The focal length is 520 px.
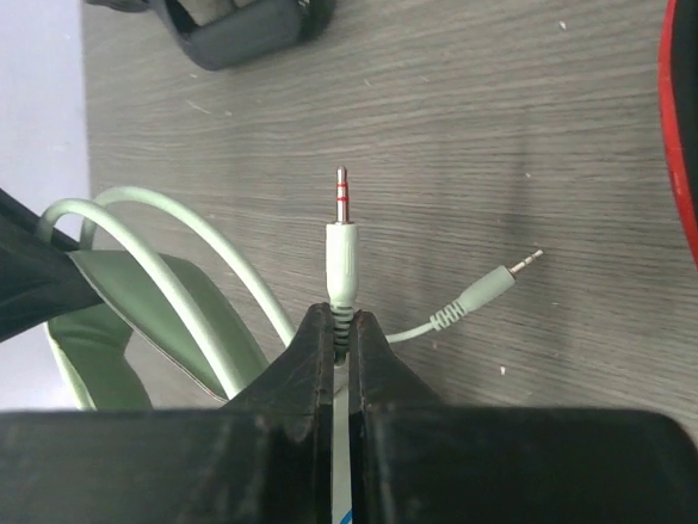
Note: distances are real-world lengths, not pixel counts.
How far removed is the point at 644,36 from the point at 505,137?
56 millimetres

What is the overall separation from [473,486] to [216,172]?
0.35 metres

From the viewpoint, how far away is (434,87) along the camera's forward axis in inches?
8.68

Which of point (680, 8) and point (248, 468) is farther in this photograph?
point (680, 8)

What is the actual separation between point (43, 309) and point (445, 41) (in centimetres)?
20.5

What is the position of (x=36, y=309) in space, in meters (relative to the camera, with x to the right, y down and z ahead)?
(-0.133, 0.020, 0.219)

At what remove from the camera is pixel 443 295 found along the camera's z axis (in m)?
0.23

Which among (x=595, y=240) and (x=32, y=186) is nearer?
(x=595, y=240)

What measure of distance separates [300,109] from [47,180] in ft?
1.51

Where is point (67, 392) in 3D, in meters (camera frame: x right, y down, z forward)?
(-0.360, 0.167, 0.661)

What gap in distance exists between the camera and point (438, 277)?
0.752 ft

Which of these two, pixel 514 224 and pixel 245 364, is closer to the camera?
pixel 245 364

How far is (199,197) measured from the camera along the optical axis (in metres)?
0.38

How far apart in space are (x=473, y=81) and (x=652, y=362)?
0.12 metres

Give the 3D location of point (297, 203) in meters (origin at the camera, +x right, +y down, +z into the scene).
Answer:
(-0.029, -0.034, 0.297)

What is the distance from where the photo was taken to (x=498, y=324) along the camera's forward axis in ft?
0.69

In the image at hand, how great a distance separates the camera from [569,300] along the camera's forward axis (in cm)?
18.6

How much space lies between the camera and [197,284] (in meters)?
0.21

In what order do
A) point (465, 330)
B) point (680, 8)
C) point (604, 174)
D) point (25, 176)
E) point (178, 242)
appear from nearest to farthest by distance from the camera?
point (680, 8)
point (604, 174)
point (465, 330)
point (178, 242)
point (25, 176)

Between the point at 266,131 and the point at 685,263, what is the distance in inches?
9.14

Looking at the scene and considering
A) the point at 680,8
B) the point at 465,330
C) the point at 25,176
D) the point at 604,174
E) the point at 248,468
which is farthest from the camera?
the point at 25,176

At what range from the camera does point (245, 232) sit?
34.0 centimetres

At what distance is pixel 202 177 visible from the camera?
37.6 centimetres
